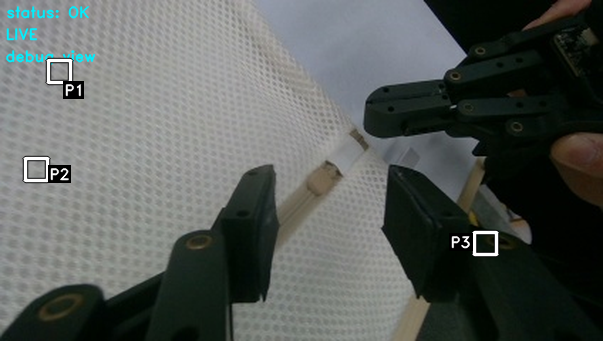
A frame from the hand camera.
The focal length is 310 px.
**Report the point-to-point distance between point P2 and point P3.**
~14.2 centimeters

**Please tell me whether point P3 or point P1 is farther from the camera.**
point P1

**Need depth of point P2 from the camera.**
~10.9 centimeters

